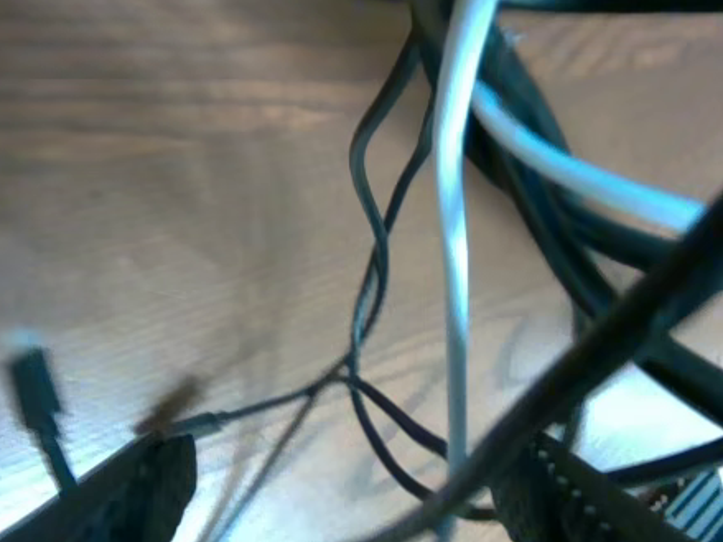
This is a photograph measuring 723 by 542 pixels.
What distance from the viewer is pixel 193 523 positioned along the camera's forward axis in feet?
0.909

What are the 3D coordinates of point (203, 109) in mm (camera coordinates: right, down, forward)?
(-90, -92, 301)

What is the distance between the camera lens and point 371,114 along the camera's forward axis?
1.197 feet

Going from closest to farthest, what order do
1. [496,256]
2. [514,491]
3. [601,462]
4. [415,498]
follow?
1. [514,491]
2. [415,498]
3. [496,256]
4. [601,462]

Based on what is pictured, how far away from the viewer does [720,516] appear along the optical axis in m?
0.518

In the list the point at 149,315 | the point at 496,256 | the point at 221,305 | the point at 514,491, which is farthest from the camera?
the point at 496,256

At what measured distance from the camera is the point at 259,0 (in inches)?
12.87

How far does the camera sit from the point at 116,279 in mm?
268

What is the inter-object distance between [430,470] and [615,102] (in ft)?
1.295

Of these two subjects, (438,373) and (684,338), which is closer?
(438,373)

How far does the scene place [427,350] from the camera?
14.63 inches

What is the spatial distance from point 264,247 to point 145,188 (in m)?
0.073

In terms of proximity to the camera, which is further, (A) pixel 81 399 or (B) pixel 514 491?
(A) pixel 81 399

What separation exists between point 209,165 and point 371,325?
0.462ft

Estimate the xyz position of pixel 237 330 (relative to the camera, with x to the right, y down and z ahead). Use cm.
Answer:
(-7.0, 3.3, 30.0)

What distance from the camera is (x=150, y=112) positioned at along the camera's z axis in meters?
0.285

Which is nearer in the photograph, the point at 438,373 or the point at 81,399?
the point at 81,399

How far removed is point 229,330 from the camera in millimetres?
298

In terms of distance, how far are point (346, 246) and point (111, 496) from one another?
0.914ft

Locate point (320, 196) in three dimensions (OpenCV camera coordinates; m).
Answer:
(-0.026, -0.047, 0.337)

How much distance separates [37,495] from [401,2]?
1.240ft

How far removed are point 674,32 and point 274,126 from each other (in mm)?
523

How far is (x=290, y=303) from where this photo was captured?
31.9 cm
